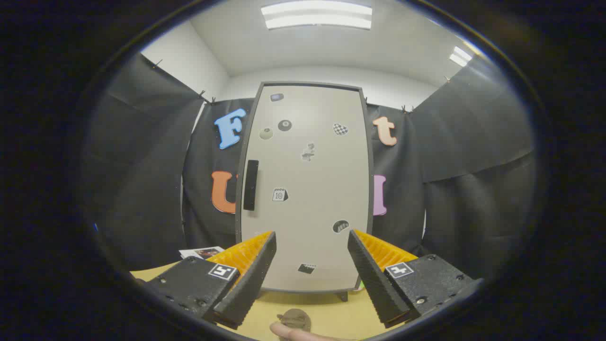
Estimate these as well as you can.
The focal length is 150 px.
Comparing the surface at <345, 68> and the surface at <357, 88>, the smaller distance from the camera belongs to the surface at <357, 88>.
Looking at the surface at <334, 85> and the surface at <216, 156>, the one further back is the surface at <216, 156>.
The surface at <429, 215> lies at roughly 73.2 centimeters from the camera.
